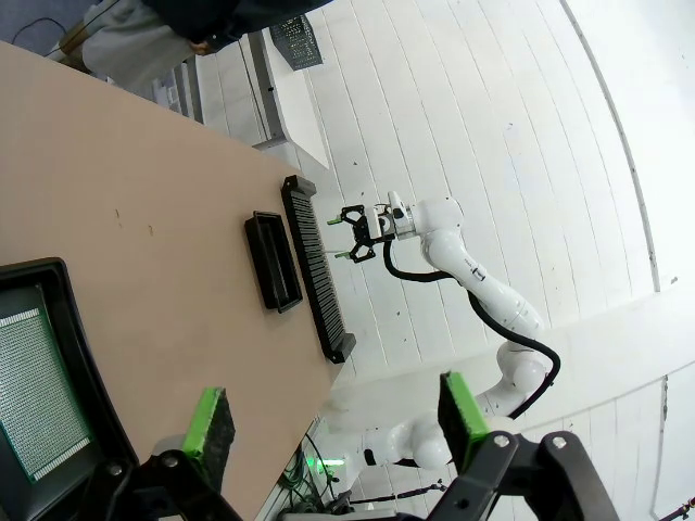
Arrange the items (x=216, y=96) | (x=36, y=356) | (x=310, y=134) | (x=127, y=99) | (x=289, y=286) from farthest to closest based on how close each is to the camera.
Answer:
1. (x=216, y=96)
2. (x=310, y=134)
3. (x=289, y=286)
4. (x=127, y=99)
5. (x=36, y=356)

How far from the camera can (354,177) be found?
7.022 feet

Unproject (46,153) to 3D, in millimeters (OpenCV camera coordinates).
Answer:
(-276, -103, 275)

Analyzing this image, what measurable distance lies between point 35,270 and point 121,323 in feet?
0.42

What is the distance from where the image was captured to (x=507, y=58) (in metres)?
1.92

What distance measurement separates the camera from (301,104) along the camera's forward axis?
4.849 ft

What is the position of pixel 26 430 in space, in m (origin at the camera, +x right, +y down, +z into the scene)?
(-0.234, 0.120, 0.199)

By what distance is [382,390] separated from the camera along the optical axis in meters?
2.12

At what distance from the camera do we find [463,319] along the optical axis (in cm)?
204.1

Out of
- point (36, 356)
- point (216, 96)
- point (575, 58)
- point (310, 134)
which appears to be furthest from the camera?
point (216, 96)

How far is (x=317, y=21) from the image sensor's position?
6.901ft

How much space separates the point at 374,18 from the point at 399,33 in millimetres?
185

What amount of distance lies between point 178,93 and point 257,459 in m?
2.30

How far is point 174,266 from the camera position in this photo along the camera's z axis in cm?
45.3

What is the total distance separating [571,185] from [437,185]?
2.553ft

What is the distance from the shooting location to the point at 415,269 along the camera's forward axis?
209.1cm

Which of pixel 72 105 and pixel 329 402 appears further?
pixel 329 402

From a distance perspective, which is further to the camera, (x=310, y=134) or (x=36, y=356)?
(x=310, y=134)

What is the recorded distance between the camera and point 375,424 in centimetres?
213.6

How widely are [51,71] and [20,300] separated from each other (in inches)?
9.24

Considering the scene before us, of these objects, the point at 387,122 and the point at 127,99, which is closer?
the point at 127,99

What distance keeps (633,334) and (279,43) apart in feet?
7.81

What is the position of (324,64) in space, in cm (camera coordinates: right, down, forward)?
(-13.5, -119.5, 211.9)
